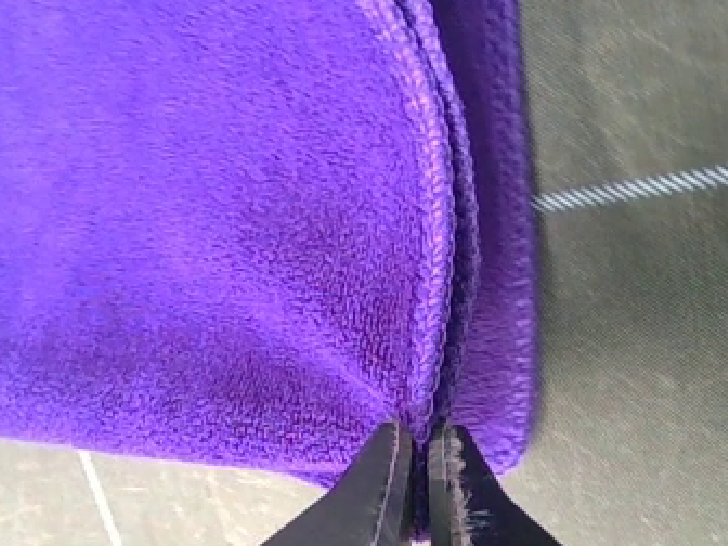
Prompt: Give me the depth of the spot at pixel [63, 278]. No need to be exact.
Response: 23 cm

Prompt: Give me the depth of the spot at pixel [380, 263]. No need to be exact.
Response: 17 cm

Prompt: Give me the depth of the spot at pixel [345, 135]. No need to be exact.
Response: 18 cm

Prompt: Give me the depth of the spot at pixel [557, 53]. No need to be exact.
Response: 15 cm

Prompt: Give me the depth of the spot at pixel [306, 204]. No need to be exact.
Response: 18 cm

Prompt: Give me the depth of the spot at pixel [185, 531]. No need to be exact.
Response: 26 cm

